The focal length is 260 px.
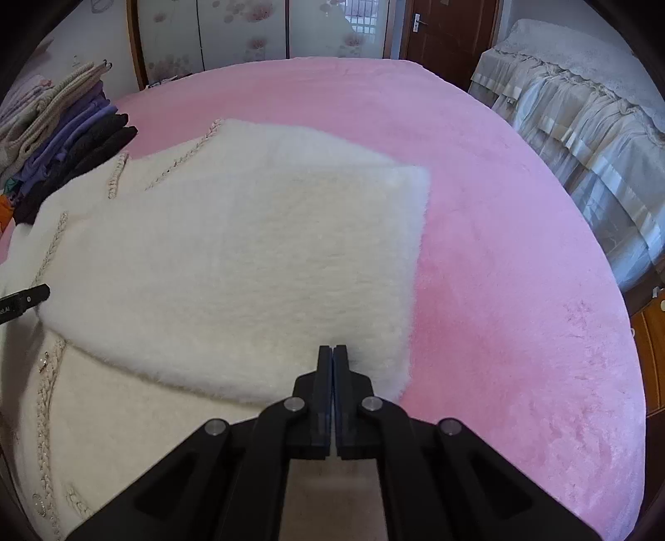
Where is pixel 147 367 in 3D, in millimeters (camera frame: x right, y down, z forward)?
(-106, 46, 111)

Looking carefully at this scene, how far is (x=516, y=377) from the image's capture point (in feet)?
0.386

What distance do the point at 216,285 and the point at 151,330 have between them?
5.1 cm

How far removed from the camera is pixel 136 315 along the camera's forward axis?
12.8 centimetres

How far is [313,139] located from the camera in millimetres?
222

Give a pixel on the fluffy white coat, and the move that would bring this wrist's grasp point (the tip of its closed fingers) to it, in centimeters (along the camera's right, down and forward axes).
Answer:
[233, 259], offset (-6.4, -5.3, 2.0)

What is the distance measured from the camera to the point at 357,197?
0.171 metres

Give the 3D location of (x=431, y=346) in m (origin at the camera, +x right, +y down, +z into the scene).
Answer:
(0.053, 0.033, 0.130)

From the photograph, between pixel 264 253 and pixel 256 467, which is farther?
pixel 264 253

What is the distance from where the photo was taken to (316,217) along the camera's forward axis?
16.3 centimetres

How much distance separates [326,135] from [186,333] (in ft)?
0.723

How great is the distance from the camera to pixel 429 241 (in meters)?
0.169

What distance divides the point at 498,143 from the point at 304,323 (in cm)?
39.3

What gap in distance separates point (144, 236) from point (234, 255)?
0.099 m

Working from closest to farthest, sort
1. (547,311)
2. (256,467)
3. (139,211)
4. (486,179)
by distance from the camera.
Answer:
1. (256,467)
2. (547,311)
3. (139,211)
4. (486,179)

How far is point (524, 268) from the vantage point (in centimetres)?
16.1

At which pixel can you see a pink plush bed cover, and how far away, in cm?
(498, 233), 17.8 cm

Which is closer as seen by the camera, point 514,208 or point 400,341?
point 400,341

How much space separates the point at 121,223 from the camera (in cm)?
17.7
